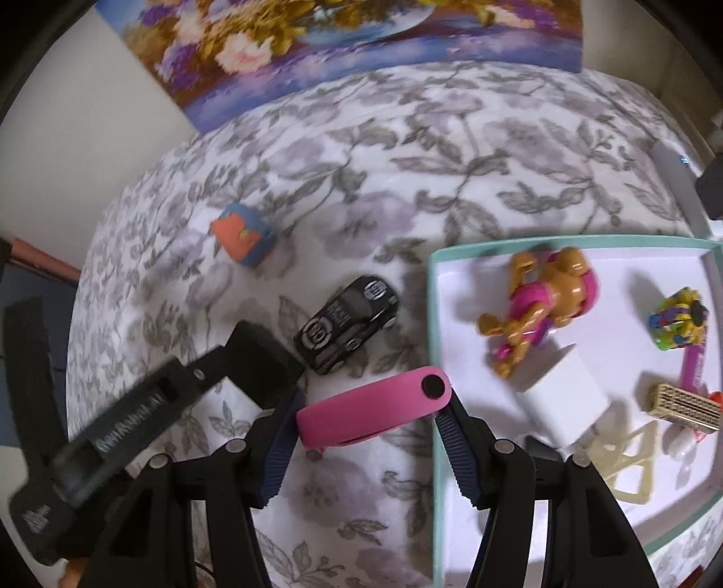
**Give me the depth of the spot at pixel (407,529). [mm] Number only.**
144

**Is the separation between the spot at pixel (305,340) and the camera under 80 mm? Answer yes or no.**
No.

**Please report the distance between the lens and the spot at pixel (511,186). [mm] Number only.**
171

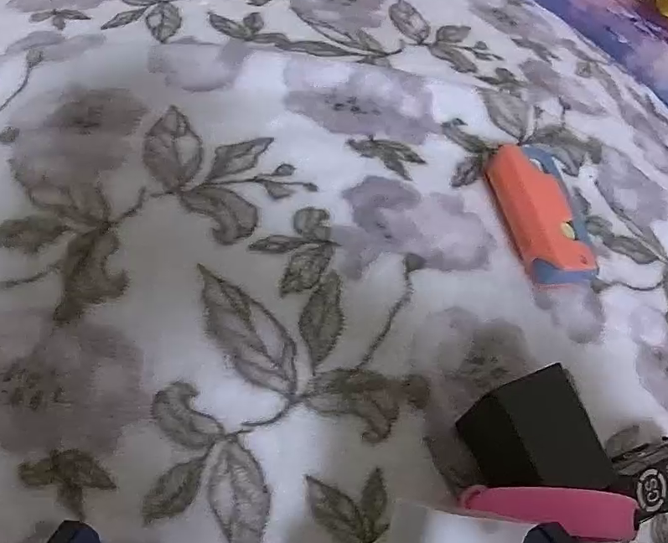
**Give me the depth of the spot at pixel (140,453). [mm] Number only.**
158

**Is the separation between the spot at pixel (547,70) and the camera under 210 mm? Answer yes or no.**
No.

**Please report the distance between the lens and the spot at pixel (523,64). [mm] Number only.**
316

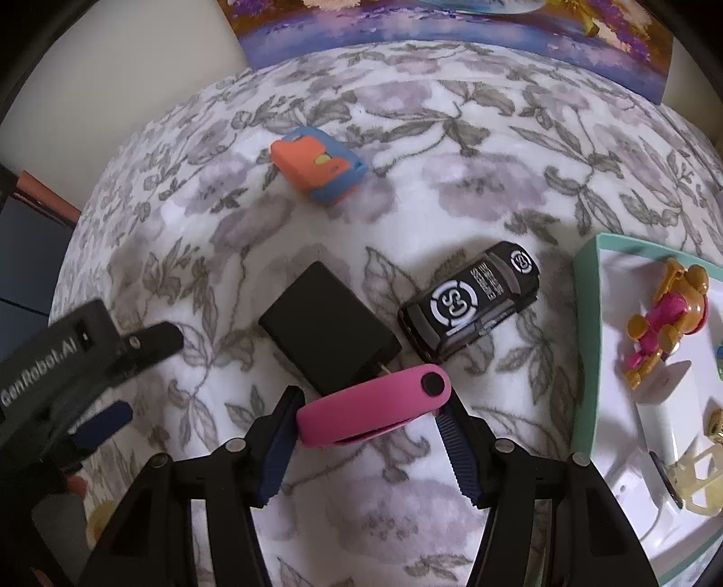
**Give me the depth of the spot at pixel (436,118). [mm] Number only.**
158

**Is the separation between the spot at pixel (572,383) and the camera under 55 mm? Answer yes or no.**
No.

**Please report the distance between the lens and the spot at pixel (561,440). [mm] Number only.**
104

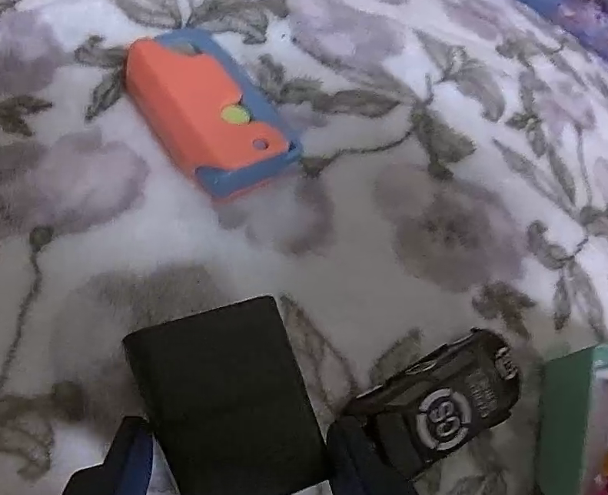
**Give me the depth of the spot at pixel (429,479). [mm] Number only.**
146

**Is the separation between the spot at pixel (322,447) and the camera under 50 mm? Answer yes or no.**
No.

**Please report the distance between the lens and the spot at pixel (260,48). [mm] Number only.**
201

